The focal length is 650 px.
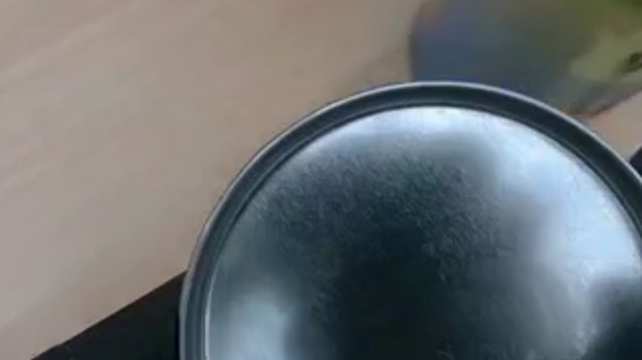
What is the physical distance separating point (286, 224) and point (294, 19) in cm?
14.3

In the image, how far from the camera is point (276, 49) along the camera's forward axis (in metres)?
0.21

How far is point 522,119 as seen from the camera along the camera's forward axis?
0.08 metres

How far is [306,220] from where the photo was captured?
0.08 m

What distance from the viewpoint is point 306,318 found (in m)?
0.08

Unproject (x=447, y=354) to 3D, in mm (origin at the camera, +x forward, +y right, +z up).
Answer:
(79, 16, -21)

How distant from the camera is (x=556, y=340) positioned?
3.10 inches

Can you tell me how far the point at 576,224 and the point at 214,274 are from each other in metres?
0.05

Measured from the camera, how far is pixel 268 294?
3.23 inches

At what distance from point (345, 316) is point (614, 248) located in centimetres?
3.5

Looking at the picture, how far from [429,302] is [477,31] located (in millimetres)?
103

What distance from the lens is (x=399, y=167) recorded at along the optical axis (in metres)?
0.08

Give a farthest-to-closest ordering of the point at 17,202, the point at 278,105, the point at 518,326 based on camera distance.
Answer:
the point at 278,105
the point at 17,202
the point at 518,326

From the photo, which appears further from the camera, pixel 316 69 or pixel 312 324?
pixel 316 69

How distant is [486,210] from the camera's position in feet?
0.27

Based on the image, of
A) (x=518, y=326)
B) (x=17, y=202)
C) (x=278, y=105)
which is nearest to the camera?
(x=518, y=326)

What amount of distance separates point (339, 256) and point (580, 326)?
0.03 m

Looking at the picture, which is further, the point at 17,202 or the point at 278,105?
the point at 278,105

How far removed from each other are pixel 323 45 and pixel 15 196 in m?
0.10

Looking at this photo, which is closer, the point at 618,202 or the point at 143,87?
the point at 618,202

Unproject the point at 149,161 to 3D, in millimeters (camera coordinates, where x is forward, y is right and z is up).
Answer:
(192, -49, 5)

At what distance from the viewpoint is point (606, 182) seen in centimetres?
8.1

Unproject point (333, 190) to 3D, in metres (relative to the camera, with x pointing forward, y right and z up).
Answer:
(0.083, 0.002, -0.001)
